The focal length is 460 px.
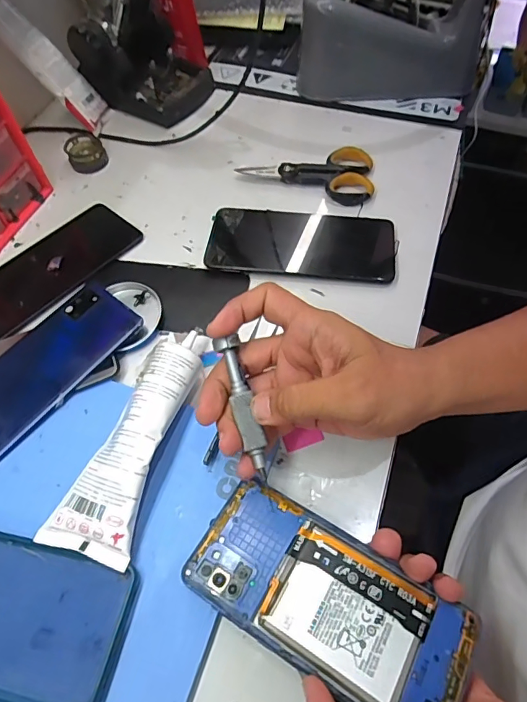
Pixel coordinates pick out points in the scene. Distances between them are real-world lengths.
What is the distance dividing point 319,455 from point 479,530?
0.181m

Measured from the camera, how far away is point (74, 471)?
332 mm

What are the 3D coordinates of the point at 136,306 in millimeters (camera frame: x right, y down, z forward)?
(-107, -39, 399)

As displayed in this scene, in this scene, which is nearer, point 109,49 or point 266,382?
point 266,382

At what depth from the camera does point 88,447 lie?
0.340 metres

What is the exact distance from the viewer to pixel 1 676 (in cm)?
27.2

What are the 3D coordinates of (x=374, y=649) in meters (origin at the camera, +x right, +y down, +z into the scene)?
(0.059, 0.156, 0.250)

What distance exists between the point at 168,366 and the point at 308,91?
406 millimetres

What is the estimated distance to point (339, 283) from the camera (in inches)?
15.55

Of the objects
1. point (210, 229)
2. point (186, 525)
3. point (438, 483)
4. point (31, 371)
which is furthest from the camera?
point (438, 483)

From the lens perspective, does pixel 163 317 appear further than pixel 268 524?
Yes

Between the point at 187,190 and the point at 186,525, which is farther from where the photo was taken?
the point at 187,190

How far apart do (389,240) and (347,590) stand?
289 millimetres

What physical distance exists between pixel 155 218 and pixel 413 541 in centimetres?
41.1

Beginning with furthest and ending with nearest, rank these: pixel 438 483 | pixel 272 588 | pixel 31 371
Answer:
pixel 438 483
pixel 31 371
pixel 272 588

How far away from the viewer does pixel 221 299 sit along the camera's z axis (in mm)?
396

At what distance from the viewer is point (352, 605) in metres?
0.263

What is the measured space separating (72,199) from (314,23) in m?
0.325

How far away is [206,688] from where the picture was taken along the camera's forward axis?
10.56 inches

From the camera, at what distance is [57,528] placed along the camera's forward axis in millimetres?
291

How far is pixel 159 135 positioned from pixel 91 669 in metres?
0.498

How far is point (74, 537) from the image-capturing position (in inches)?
11.40

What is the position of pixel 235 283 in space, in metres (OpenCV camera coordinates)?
(-0.025, -0.060, 0.408)
